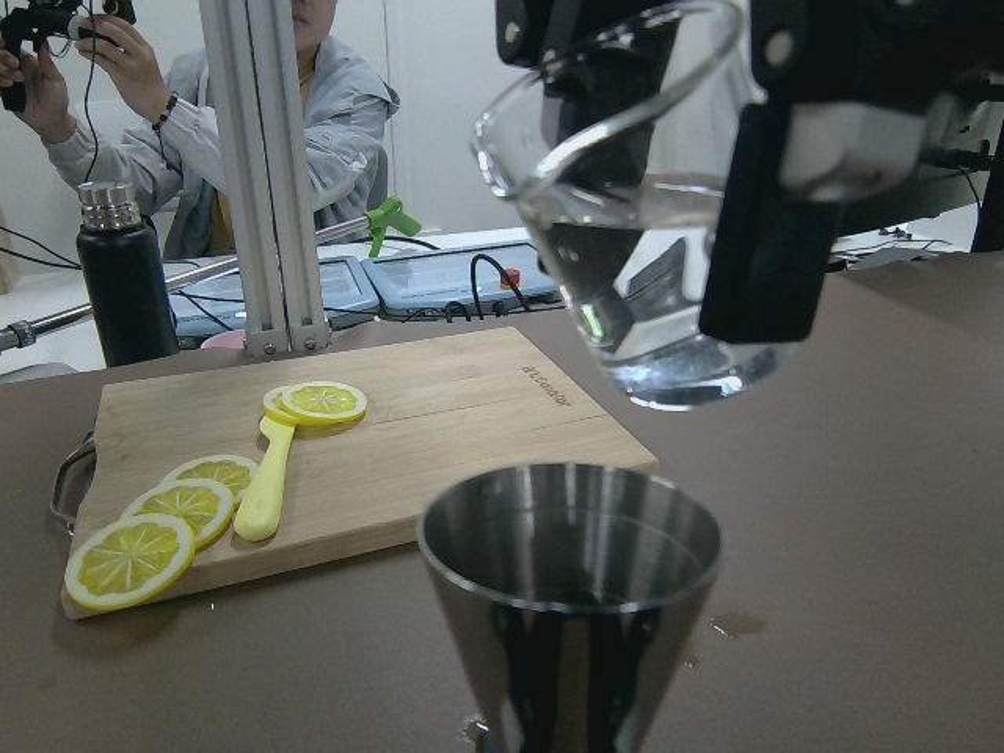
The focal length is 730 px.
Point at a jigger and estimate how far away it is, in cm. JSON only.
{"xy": [573, 571], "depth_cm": 23.2}
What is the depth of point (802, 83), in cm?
11.9
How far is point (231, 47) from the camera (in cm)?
51.8
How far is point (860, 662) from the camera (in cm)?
32.9
